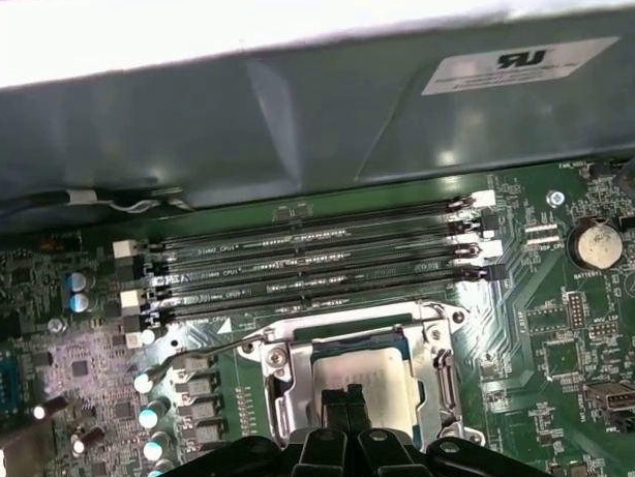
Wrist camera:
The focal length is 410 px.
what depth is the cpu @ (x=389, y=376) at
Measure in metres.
0.173 m
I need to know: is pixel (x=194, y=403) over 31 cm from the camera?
no
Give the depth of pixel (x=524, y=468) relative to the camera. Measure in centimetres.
9.5 cm
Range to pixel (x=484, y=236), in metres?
0.169 m
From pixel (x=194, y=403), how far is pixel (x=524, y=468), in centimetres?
13.0 cm
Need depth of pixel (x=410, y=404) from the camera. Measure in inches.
6.9 in
